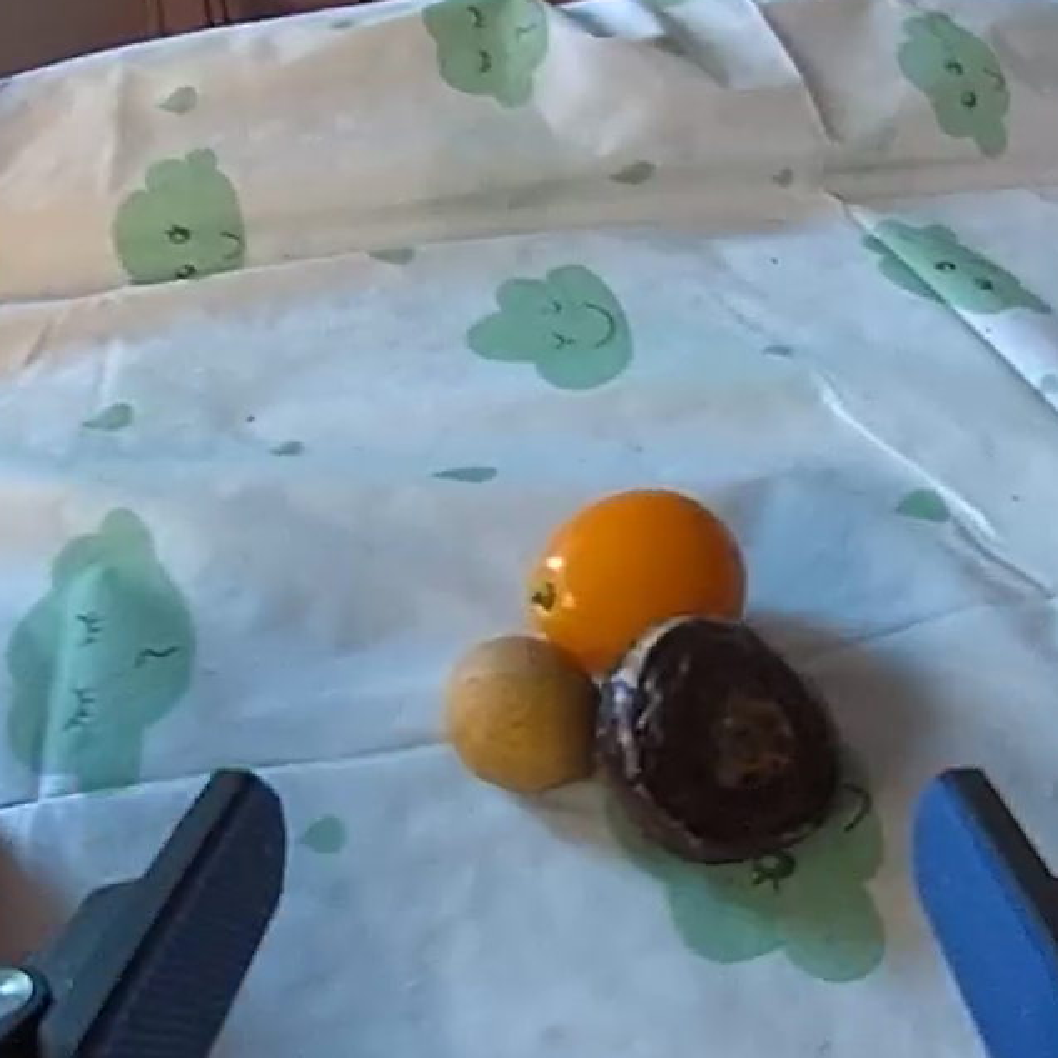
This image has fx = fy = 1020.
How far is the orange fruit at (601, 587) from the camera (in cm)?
17.6
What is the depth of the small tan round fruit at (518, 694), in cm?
16.4
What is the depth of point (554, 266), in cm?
30.4
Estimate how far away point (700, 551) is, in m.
0.17
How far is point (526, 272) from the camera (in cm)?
30.1
